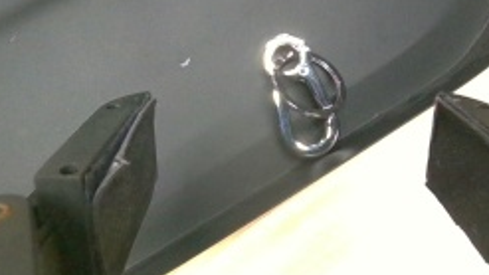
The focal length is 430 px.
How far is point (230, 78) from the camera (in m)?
0.169
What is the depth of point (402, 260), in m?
0.171
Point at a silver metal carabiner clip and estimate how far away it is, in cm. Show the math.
Position in the image: (290, 62)
Endpoints: (294, 37), (324, 154)
Span in pixels = sqrt((324 - 294)^2 + (154 - 37)^2) = 121 px
Real span: about 4.8 cm
Distance = focal length * real span / span in pixels = 430 * 4.8 / 121 = 17.1 cm
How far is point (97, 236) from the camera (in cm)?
7.0
